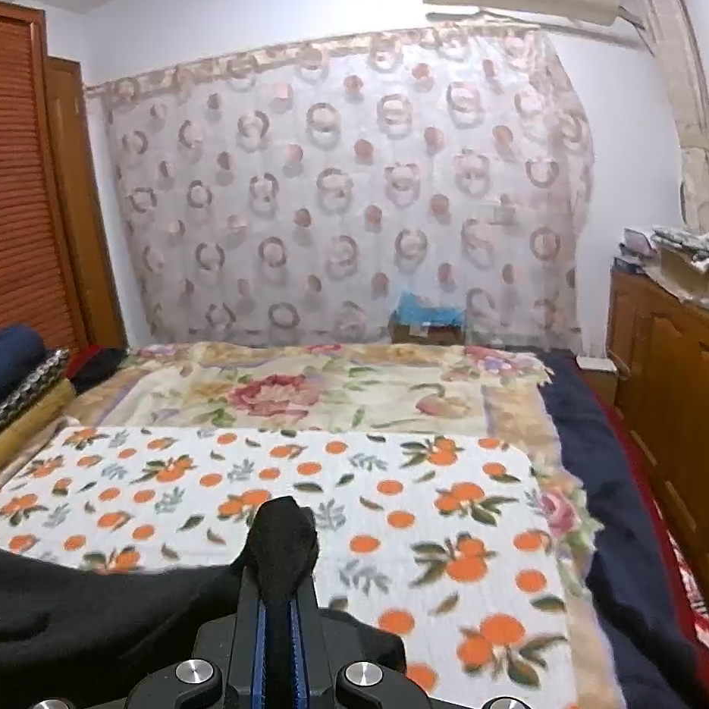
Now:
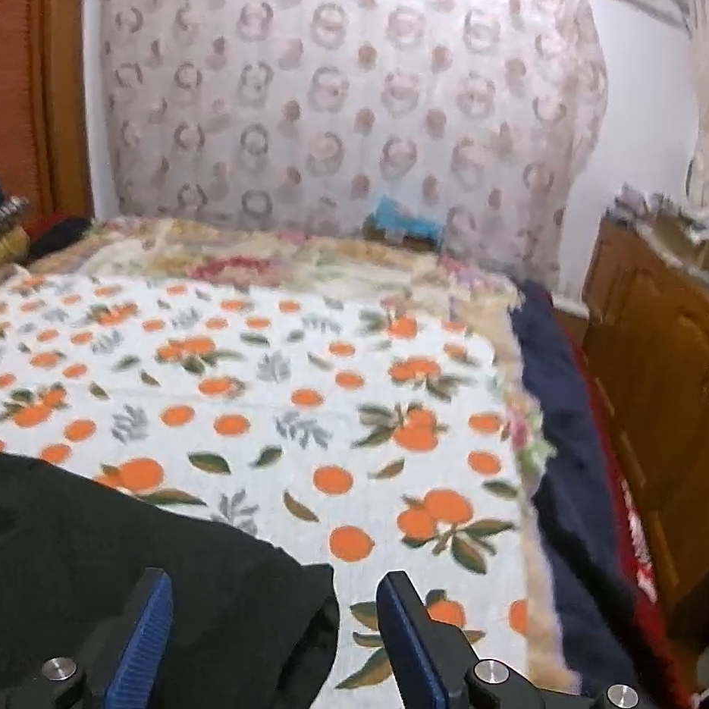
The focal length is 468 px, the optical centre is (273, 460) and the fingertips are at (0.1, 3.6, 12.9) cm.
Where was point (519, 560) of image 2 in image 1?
[569, 668]
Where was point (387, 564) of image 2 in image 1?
[451, 693]
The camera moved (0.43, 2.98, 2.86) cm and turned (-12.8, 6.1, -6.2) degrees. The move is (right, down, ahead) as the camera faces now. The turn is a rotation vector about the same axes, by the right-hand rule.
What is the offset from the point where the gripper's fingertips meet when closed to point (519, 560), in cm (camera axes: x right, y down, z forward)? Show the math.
Same point in image 1: (569, 668)
Lens distortion: too large to triangulate
Depth ≈ 20.2 cm
Right of the camera ≈ 12.0 cm
Down from the camera ≈ 4.9 cm
From the fingertips = (right, down, depth) - fingertips = (12.0, 4.9, 20.2) - (0.1, 3.6, 12.9) = (11.9, 1.3, 7.3) cm
Between the fingers? no
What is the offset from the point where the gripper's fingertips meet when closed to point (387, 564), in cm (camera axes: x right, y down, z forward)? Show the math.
Same point in image 1: (451, 693)
Lens distortion: too large to triangulate
Depth ≈ 20.5 cm
Right of the camera ≈ 5.2 cm
Down from the camera ≈ 4.8 cm
From the fingertips = (right, down, depth) - fingertips = (5.2, 4.8, 20.5) - (0.1, 3.6, 12.9) = (5.1, 1.2, 7.6) cm
Between the fingers? no
